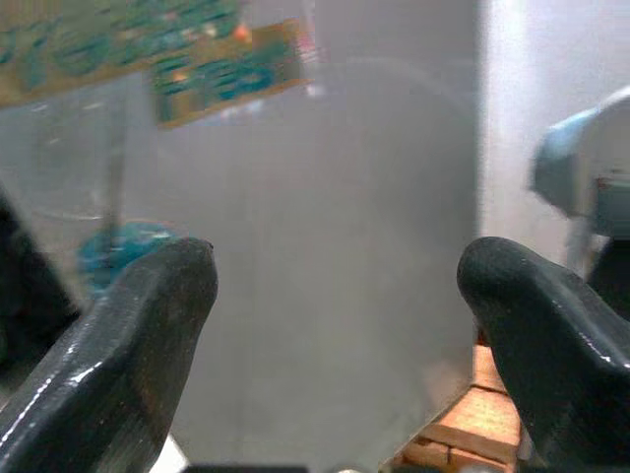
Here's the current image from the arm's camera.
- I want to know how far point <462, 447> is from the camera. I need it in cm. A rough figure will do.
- ~71 centimetres
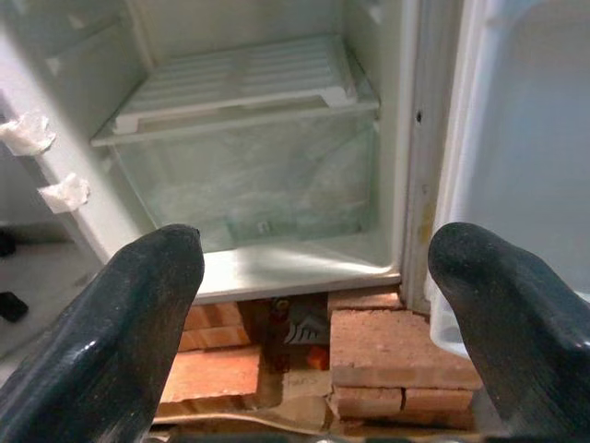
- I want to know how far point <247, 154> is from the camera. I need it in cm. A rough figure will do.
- ~51 centimetres
